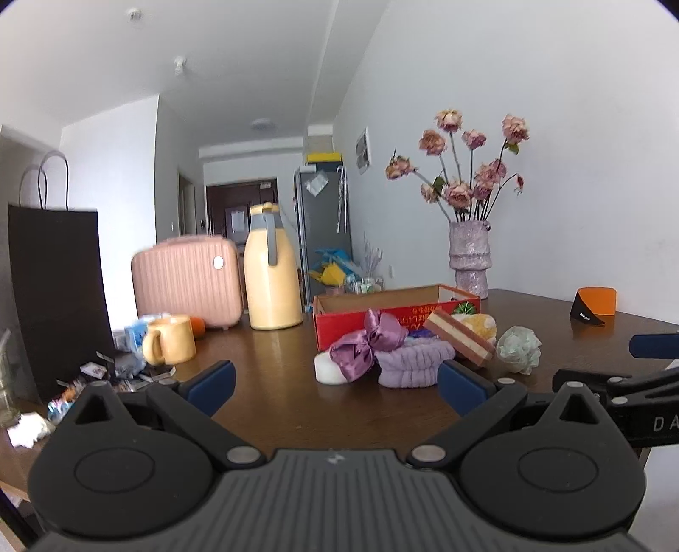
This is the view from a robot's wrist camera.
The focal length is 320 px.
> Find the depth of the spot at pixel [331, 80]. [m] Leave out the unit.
2.695
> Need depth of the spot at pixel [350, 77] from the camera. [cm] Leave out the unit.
263.3
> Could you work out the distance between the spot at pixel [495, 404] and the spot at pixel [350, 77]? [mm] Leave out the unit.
3277
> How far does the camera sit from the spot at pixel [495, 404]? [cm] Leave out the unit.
7.6
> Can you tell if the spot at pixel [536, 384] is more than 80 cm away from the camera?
No.
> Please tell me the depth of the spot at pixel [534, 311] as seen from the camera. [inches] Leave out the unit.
26.8
